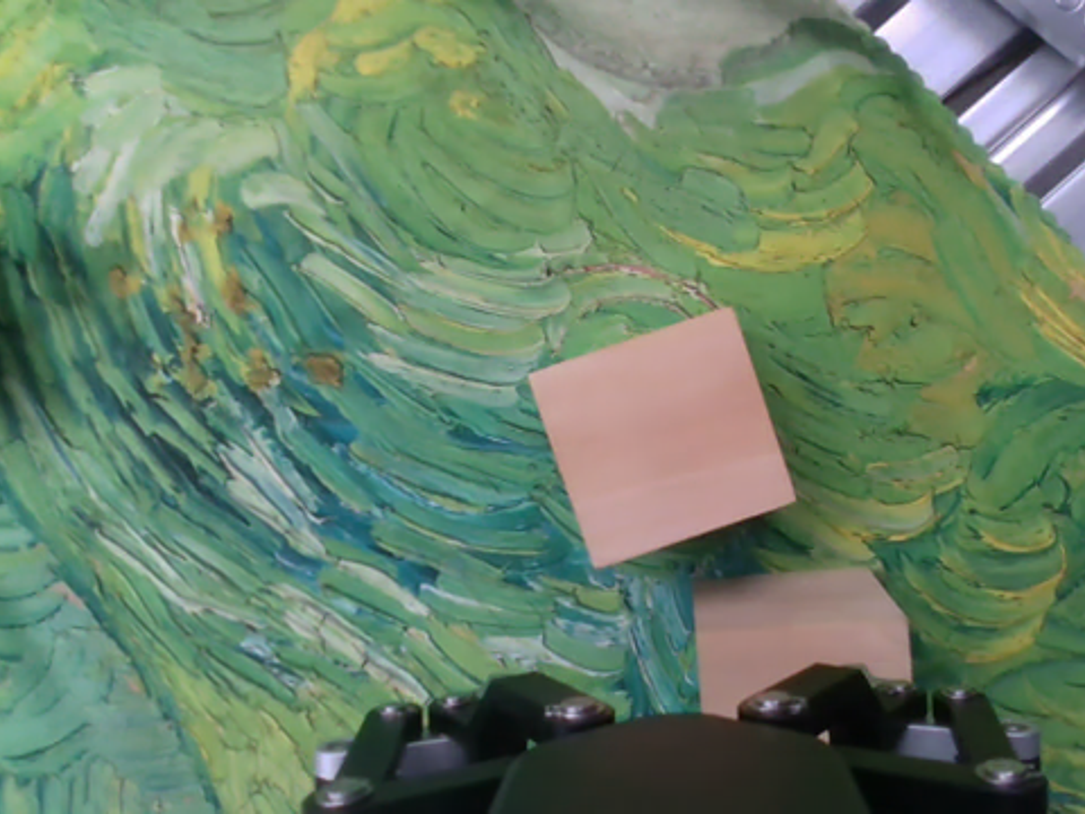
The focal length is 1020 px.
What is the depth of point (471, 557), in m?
0.34
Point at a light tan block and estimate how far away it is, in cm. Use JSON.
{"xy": [654, 408], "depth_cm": 28.2}
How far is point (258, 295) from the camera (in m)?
0.34
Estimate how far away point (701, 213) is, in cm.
33.8
